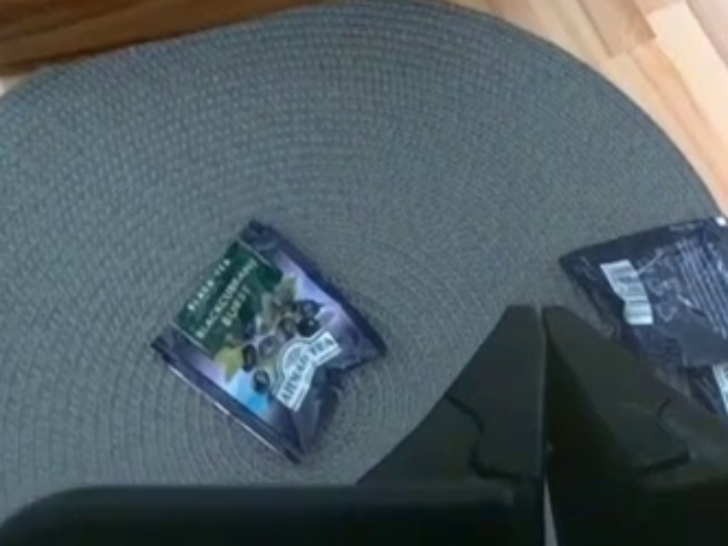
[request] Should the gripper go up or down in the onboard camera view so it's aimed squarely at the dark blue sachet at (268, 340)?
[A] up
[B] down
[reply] B
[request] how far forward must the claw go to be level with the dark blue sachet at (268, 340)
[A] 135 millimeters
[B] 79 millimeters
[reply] A
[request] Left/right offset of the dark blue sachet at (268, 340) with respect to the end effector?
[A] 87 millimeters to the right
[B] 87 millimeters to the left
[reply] B
